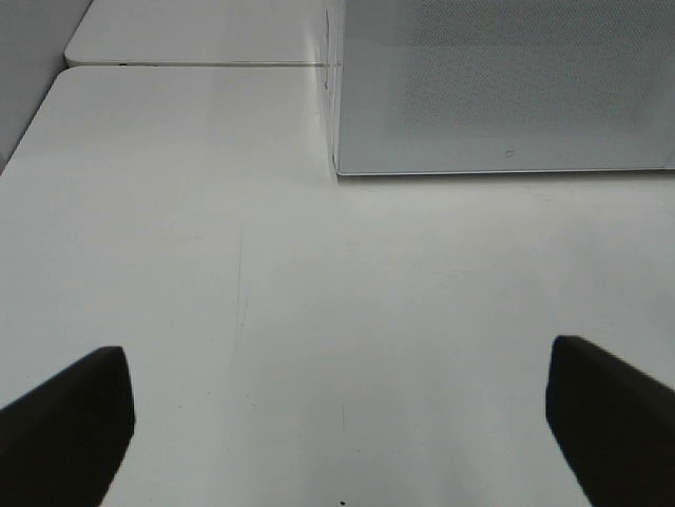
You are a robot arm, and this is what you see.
[request] I wonder if the point at column 313, row 41 is further away from the camera than the point at column 469, row 85.
A: Yes
B: No
[reply] A: Yes
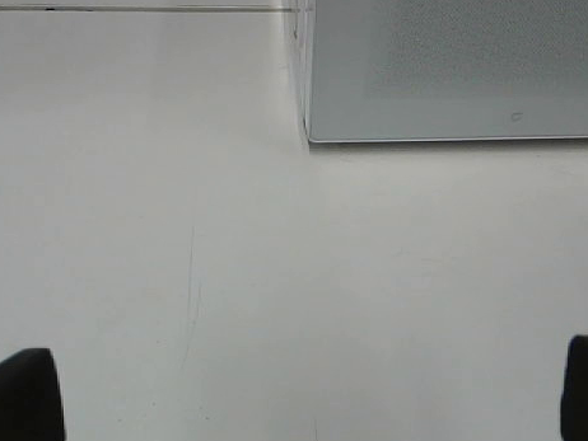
[request] I wonder if the point at column 115, row 244 is further away from the camera than the point at column 545, row 369.
A: Yes
B: No
[reply] A: Yes
